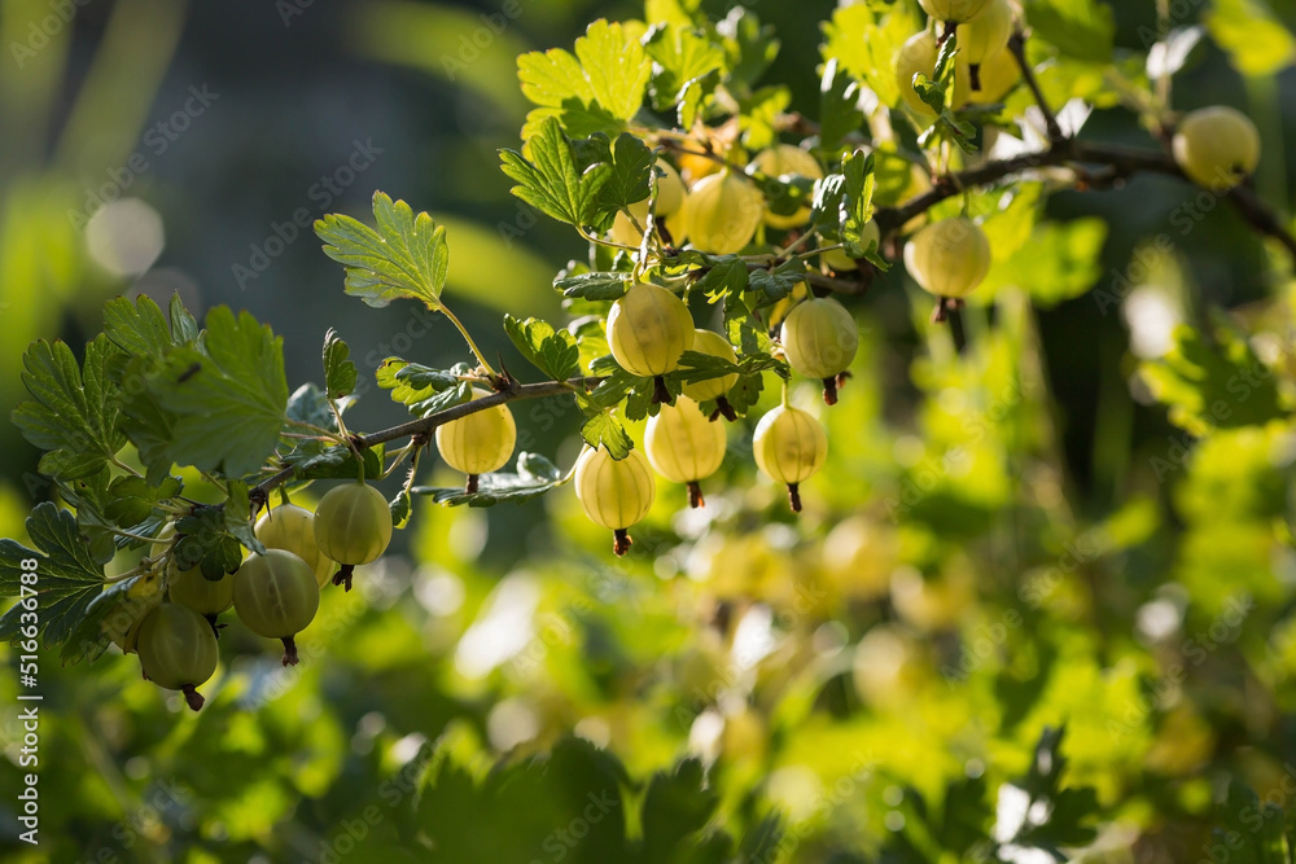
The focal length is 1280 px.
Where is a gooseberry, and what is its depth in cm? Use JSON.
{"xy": [649, 333], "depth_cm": 24.4}
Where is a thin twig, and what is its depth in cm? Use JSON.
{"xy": [441, 420], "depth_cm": 25.9}
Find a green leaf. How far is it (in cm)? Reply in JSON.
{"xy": [226, 395], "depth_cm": 23.8}
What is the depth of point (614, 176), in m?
0.257
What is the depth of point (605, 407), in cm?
26.1
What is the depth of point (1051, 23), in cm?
34.2
